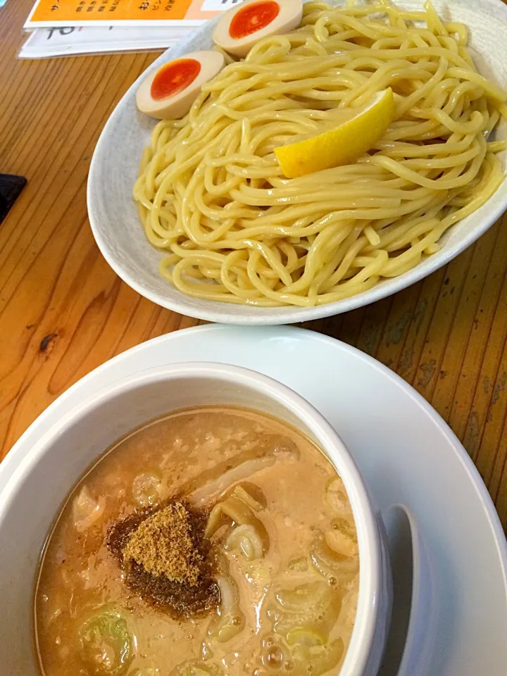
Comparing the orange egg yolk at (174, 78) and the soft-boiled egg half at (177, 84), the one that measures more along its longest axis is the soft-boiled egg half.
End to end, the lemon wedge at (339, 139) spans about 0.063 m.
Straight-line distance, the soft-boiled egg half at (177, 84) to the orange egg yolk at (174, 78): 0.005 m.
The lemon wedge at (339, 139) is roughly 0.018 m across.
